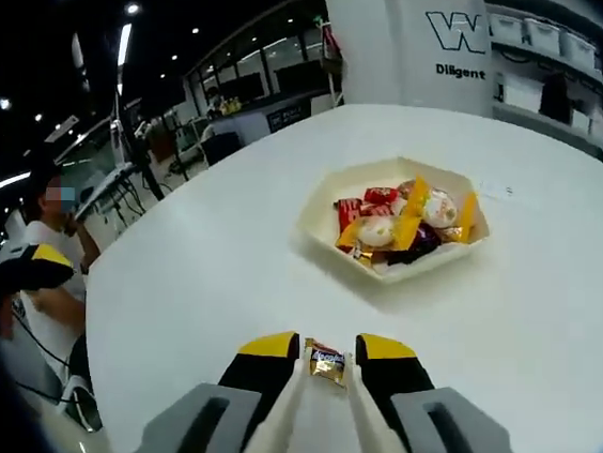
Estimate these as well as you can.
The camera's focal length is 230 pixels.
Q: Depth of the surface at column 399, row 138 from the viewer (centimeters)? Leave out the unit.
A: 46.5
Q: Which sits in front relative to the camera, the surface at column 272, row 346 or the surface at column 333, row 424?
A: surface at column 272, row 346
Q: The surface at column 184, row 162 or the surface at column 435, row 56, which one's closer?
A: surface at column 435, row 56
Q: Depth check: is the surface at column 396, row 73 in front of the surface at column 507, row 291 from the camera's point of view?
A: No
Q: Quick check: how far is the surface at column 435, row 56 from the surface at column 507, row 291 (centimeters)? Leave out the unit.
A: 257.3
